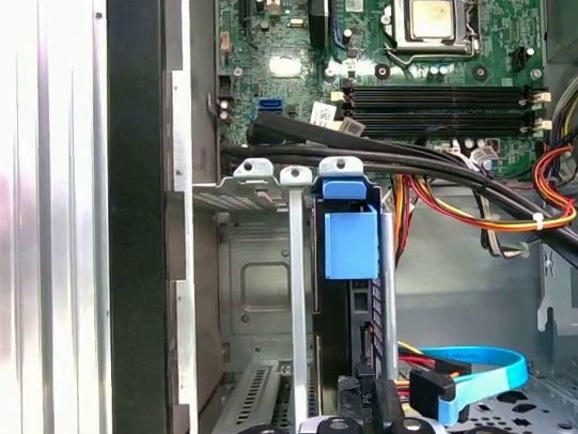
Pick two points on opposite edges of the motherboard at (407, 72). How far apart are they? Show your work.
Real span ≈ 24.3 cm
Edge pixels: (218, 72), (543, 72)
Span in pixels = 543 - 218 = 325 px
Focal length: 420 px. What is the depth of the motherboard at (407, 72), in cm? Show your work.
Distance = focal length × real span / span in pixels = 420 × 24.3 / 325 = 31.4 cm
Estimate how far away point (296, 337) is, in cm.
16.7
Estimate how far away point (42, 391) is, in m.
0.30
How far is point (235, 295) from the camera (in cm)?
31.3
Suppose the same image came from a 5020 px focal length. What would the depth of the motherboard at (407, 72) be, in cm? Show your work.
Distance = focal length × real span / span in pixels = 5020 × 24.3 / 325 = 375.3 cm
